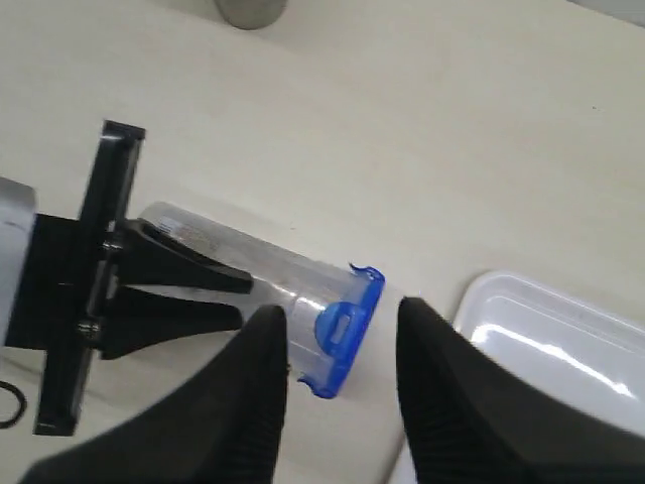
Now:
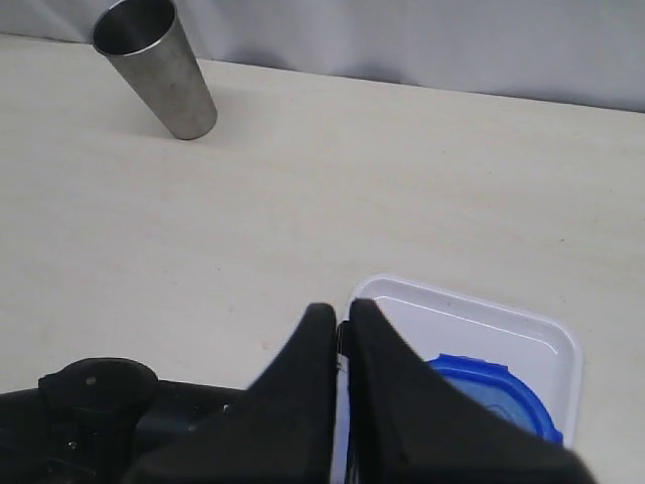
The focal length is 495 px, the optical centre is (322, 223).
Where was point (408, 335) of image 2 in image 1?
[530, 348]
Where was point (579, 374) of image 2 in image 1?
out of view
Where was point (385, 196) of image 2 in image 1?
[513, 159]
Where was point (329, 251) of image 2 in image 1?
[437, 226]
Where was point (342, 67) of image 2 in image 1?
out of view
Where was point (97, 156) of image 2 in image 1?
[110, 33]
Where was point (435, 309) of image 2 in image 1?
[566, 320]
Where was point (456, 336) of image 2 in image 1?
[585, 356]
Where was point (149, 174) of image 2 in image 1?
[191, 76]
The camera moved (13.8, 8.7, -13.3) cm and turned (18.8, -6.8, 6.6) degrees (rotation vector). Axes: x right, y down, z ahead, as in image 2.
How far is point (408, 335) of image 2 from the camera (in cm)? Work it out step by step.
Same point in image 1: (530, 348)
Lens distortion: small
Without the rotation = (530, 348) rotated by (-18.8, 6.8, -6.6) degrees = (669, 524)
Parallax in x = 669 − 408 = 261 px
Pixels from centre = 669 − 322 = 347 px
Depth = (focal length × move right − pixels from centre × move ahead) ÷ parallax = (495 × 13.8 − 347 × (-13.3)) ÷ 261 = (6831 − (-4615.1)) ÷ 261 = 11446.1 ÷ 261 = 43.9 cm
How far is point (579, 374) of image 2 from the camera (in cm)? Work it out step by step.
Same point in image 1: out of view, so can't triangulate
Depth ≈ 39.8 cm
